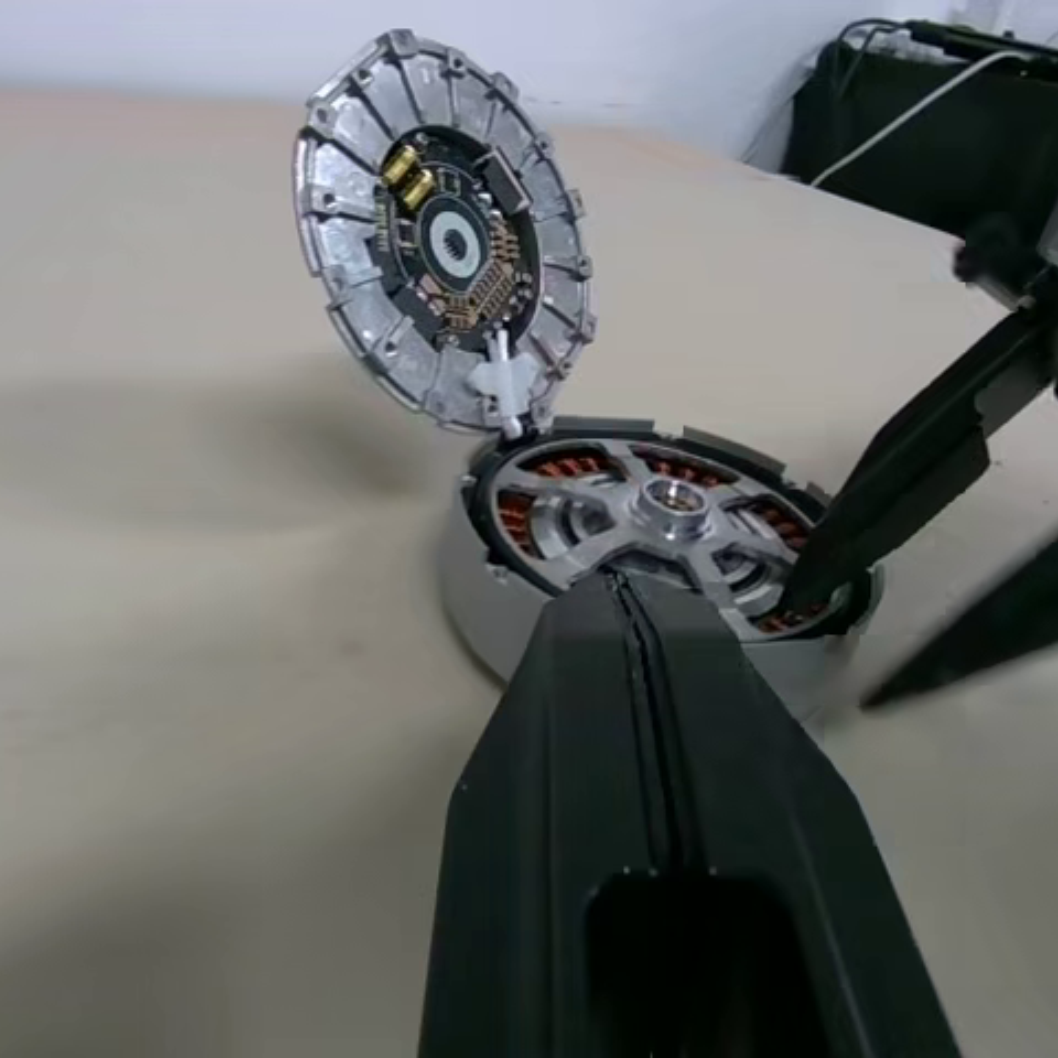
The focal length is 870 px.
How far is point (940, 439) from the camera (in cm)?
16.5
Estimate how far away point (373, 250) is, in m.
0.185
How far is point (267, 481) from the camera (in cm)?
22.3
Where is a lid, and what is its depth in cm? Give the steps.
Location: (437, 208)
Edges: (356, 61), (540, 428)
Span in pixels = √((540 − 356)² + (428 − 61)²) = 411 px
Real span ≈ 8.9 cm
Depth = focal length × real span ÷ span in pixels = 870 × 8.9 ÷ 411 = 18.8 cm
